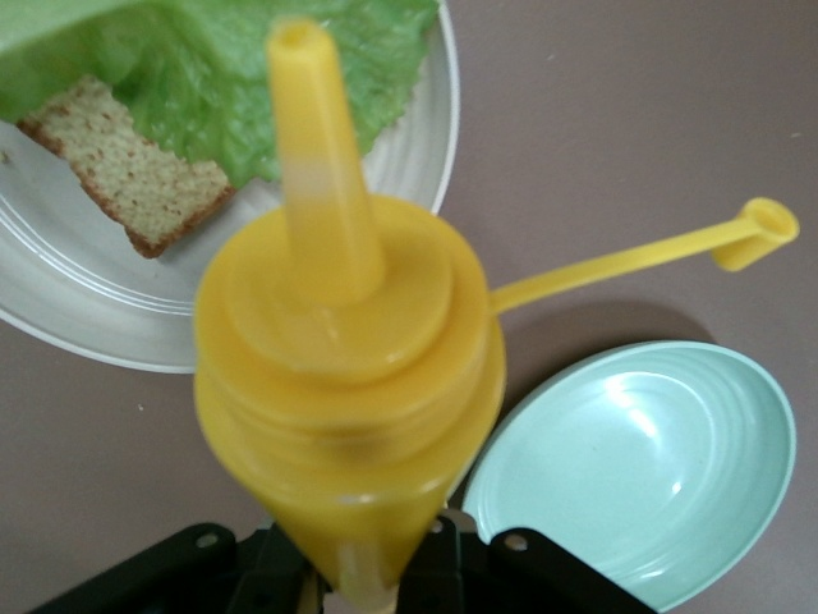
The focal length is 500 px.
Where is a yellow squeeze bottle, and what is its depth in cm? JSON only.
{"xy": [350, 370], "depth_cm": 6.8}
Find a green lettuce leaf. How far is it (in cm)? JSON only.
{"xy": [183, 60], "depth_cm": 14.7}
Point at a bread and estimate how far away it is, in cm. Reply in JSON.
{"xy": [157, 195], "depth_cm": 17.6}
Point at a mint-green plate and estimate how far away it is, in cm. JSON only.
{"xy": [648, 457], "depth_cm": 29.1}
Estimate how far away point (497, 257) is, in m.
0.234
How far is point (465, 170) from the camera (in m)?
0.217
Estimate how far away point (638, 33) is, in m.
0.210
